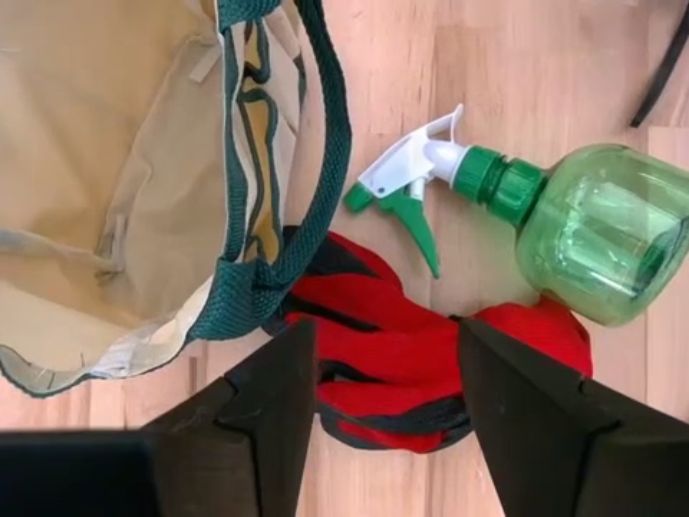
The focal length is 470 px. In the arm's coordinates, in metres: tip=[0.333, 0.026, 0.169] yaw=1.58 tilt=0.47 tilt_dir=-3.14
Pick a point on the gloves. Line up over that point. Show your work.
Gloves: pixel (388, 359)
Spot straight below the gripper: (370, 331)
Gap right in the image ≈ 0.010 m
Gap up in the image ≈ -0.014 m
Image right, in the arm's axes = (cos(yaw), sin(yaw)) = (cos(1.58), sin(1.58)) = (-0.009, 1.000)
Image up, in the arm's axes = (-sin(yaw), cos(yaw)) = (-1.000, -0.009)
Move = gap right × image right + gap up × image up = 0.010 × (-0.009, 1.000) + (-0.014) × (-1.000, -0.009) = (0.014, 0.010) m
New position = tip + move = (0.333, 0.026) + (0.014, 0.010) = (0.347, 0.036) m
Length of the move = √(0.014² + 0.010²) = 0.017 m
Lined up before the move (within 0.02 m)? 0.017 < 0.02, so yes
